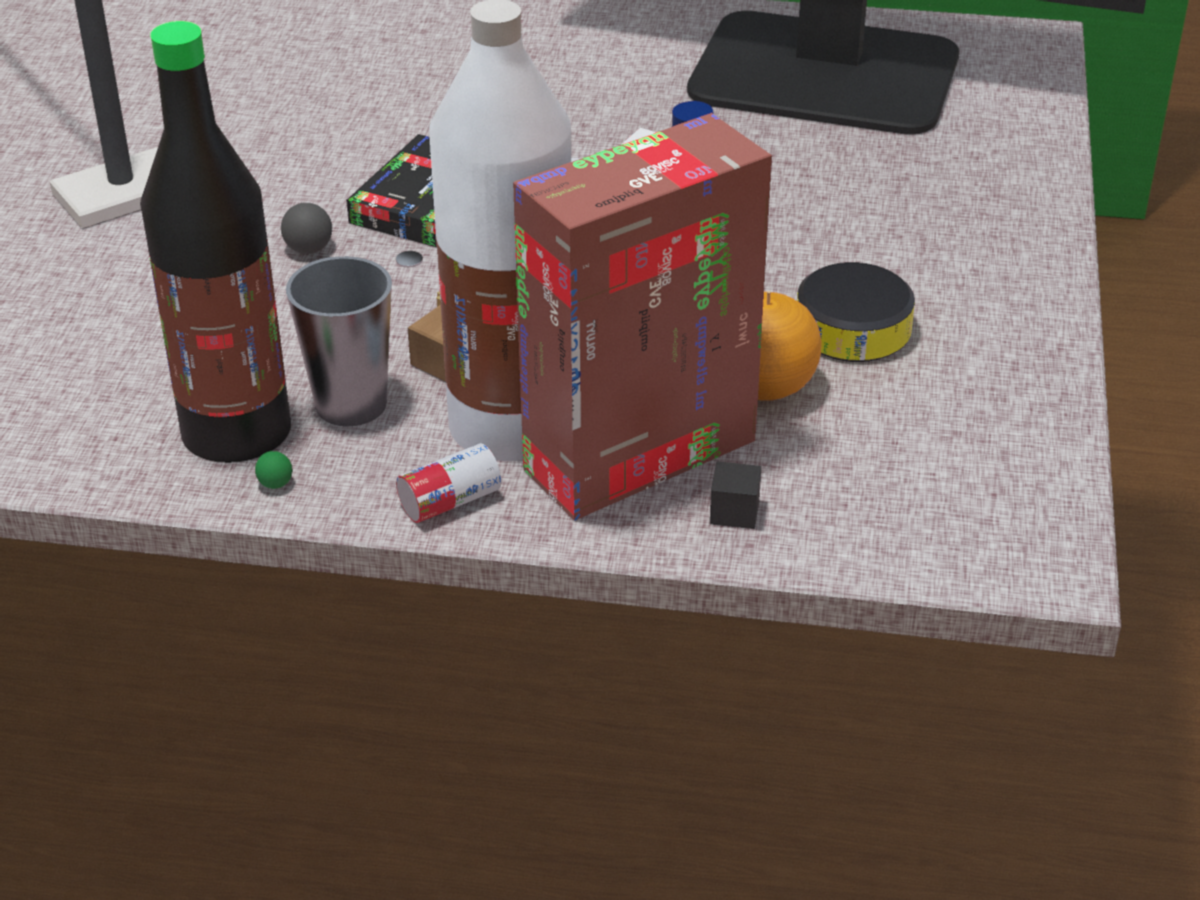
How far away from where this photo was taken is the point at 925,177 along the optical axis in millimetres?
1622

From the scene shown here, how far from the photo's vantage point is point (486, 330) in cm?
127.4

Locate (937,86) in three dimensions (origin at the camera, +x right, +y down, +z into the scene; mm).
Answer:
(293, -316, 1719)

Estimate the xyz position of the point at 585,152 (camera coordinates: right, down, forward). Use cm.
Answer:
(-1.2, -24.9, 165.4)

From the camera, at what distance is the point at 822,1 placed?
1720 millimetres

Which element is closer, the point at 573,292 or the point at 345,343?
the point at 573,292

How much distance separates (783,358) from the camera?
134.5 centimetres

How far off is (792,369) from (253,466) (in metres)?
0.371

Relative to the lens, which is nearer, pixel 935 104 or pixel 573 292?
pixel 573 292

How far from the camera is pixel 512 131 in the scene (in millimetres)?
1191

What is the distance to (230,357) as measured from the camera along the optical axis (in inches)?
50.64

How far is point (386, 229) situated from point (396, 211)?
0.069 feet

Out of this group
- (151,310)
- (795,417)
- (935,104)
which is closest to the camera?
(795,417)

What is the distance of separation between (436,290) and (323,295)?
0.501 ft

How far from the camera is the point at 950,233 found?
1.557 meters

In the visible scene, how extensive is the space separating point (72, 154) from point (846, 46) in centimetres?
67.1

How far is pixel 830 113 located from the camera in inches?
66.29
